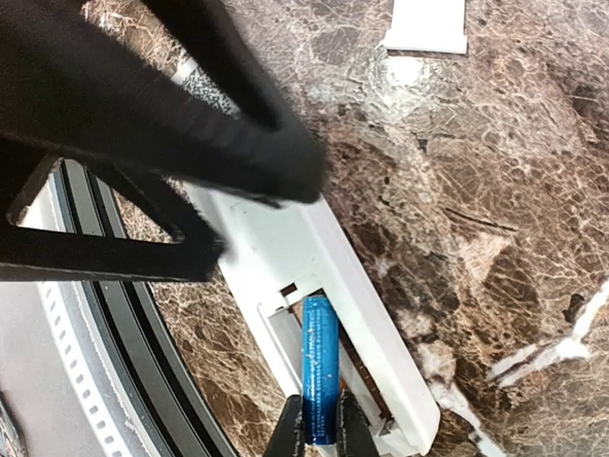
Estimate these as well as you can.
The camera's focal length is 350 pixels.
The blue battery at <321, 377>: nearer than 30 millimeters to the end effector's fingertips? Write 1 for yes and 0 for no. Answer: 1
